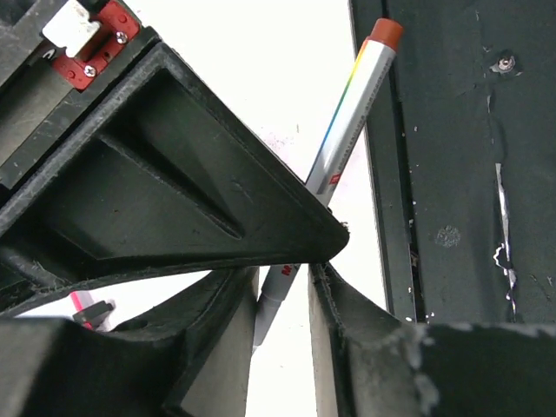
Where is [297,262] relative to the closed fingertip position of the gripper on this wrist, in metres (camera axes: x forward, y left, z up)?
(-0.029, -0.005, 0.001)

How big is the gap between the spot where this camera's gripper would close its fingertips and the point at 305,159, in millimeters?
186

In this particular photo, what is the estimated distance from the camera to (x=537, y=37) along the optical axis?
25.8cm

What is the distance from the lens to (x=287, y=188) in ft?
0.357

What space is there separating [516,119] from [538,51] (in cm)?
4.9

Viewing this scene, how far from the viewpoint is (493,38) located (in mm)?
269

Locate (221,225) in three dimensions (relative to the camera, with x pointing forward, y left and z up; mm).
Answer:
(109, 16, -5)

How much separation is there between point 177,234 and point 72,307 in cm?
37.9

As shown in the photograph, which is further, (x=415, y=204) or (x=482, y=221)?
(x=415, y=204)

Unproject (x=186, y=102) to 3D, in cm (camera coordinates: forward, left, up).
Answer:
(9.3, 2.2, 2.6)

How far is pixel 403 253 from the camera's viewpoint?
0.958ft

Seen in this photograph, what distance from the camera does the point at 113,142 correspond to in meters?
0.089

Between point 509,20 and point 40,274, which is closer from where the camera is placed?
point 40,274

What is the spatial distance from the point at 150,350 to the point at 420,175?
27.7cm

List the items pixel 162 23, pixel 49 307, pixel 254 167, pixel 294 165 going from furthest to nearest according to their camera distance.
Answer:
pixel 49 307, pixel 162 23, pixel 294 165, pixel 254 167

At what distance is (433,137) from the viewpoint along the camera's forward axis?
0.285 meters

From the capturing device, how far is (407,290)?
0.290m

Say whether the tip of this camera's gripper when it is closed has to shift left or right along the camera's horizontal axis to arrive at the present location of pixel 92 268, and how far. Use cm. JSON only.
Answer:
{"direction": "left", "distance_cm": 5.2}

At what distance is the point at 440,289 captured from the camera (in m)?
0.280

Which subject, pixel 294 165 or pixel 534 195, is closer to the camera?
pixel 534 195

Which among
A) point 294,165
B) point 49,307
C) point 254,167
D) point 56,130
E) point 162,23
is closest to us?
point 56,130

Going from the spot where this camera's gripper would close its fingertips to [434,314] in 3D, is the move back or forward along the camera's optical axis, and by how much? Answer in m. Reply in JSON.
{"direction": "forward", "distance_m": 0.132}

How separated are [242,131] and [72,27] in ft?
0.135

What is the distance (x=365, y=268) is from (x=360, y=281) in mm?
11

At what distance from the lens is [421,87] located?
0.950 ft

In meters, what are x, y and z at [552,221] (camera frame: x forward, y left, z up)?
(0.251, -0.191, -0.009)

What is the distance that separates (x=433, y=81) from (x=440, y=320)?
184 mm
